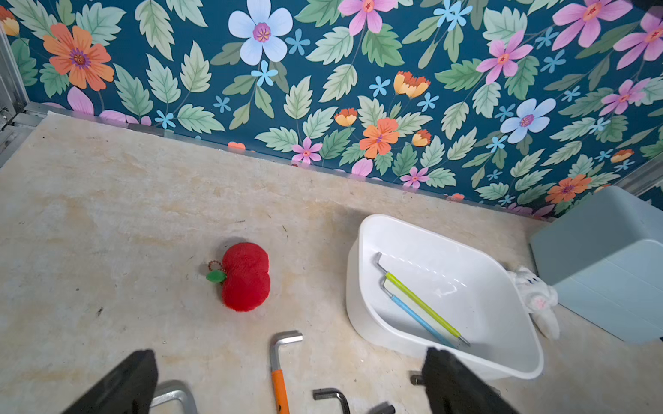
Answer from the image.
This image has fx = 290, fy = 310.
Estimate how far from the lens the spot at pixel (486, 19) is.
About 42.5 centimeters.

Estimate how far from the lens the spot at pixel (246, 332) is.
About 31.4 centimeters.

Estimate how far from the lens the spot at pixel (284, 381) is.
About 30.2 centimeters.

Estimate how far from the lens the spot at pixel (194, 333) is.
About 29.1 centimeters.

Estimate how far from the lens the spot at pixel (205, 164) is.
About 44.3 centimeters.

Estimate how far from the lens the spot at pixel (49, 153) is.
About 34.4 centimeters.

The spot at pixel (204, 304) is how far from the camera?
I'd say 31.2 centimeters.

